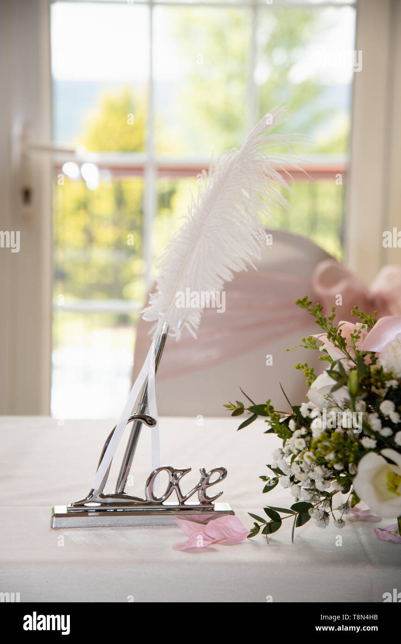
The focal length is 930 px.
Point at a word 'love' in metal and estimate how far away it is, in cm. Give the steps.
Position in the image: (177, 489)
Endpoints: (145, 488), (224, 478)
Size in the image = sqrt((224 - 145)^2 + (488 - 478)^2) = 80 px
Physical size ≈ 7.4 cm
Distance from the camera = focal length * physical size / size in the image = 930 * 7.4 / 80 = 86.0 cm
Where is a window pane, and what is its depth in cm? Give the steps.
Position in the image: (201, 78)
Endpoints: (198, 156), (203, 8)
Size in the image = sqrt((203 - 198)^2 + (156 - 8)^2) = 148 px
Physical size ≈ 34.0 cm
Distance from the camera = focal length * physical size / size in the image = 930 * 34.0 / 148 = 213.6 cm
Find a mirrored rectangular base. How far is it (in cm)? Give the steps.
Position in the image: (134, 516)
Endpoints: (52, 520), (234, 513)
Size in the image = sqrt((234 - 52)^2 + (520 - 513)^2) = 182 px
Physical size ≈ 16.5 cm
Distance from the camera = focal length * physical size / size in the image = 930 * 16.5 / 182 = 84.3 cm
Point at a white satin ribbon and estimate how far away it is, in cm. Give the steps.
Position in the image: (126, 415)
Endpoints: (97, 489), (154, 341)
Size in the image = sqrt((154 - 97)^2 + (489 - 341)^2) = 159 px
Physical size ≈ 14.6 cm
Distance from the camera = focal length * physical size / size in the image = 930 * 14.6 / 159 = 85.4 cm
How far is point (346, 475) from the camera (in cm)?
77.9
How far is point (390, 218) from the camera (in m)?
2.121
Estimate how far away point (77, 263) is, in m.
2.231
